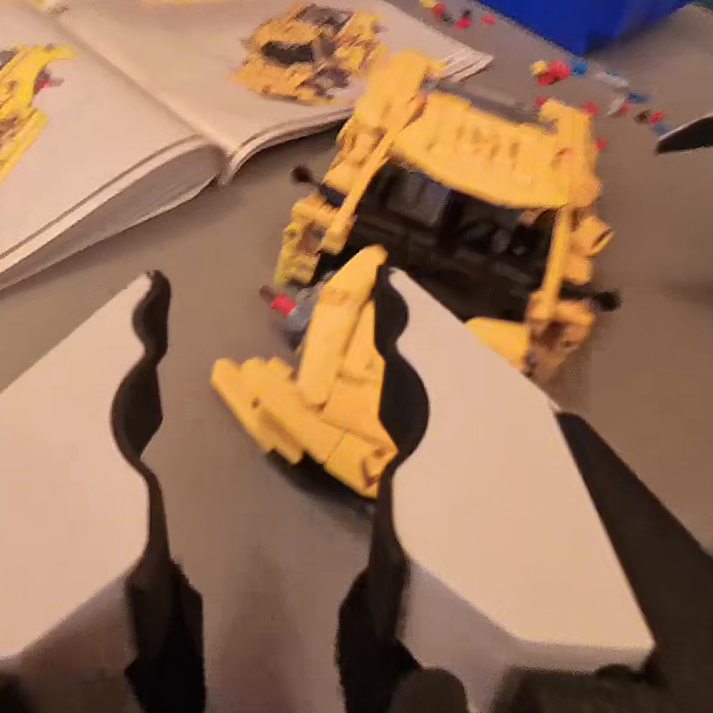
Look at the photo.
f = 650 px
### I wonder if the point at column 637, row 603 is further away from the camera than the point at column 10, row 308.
no

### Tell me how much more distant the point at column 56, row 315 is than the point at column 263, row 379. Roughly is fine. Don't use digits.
three centimetres

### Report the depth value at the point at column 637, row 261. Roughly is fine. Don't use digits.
thirty-seven centimetres

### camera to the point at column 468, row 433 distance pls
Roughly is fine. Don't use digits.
nine centimetres

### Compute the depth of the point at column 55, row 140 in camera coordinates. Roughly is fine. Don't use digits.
twenty-six centimetres

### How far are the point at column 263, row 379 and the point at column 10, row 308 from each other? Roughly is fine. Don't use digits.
eleven centimetres

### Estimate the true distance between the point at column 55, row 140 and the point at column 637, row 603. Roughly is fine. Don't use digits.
twenty-seven centimetres

